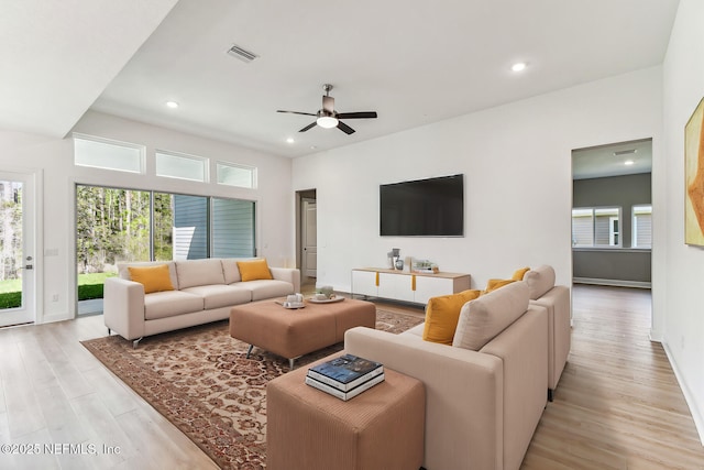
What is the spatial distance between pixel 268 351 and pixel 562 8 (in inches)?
151

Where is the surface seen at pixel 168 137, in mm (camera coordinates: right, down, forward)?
(-3068, -1640, 5473)

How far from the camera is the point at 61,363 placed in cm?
290

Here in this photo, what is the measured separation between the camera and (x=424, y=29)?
2.87 metres

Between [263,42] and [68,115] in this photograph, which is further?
[68,115]

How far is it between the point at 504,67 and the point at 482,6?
44.8 inches

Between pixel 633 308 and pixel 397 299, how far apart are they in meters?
3.69

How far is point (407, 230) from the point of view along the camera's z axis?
5590 millimetres

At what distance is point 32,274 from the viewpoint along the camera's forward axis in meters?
4.26

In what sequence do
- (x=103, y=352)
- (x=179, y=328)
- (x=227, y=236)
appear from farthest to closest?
(x=227, y=236)
(x=179, y=328)
(x=103, y=352)

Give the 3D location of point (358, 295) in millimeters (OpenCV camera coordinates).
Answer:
(113, 1131, 6105)

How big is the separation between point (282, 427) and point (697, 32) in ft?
10.7

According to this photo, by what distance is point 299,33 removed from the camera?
115 inches

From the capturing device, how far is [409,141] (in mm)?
5590

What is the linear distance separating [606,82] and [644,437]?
3.73 m

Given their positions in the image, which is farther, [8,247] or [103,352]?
[8,247]

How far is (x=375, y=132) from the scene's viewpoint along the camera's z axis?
5734 mm

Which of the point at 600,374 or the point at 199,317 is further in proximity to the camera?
the point at 199,317

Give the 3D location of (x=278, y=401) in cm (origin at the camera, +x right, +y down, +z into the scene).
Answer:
(-31, 71, 139)

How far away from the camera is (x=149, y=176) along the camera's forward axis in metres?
5.25

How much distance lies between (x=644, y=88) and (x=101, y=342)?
647cm

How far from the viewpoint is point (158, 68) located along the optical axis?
349 centimetres

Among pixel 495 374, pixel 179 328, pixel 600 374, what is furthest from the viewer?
pixel 179 328
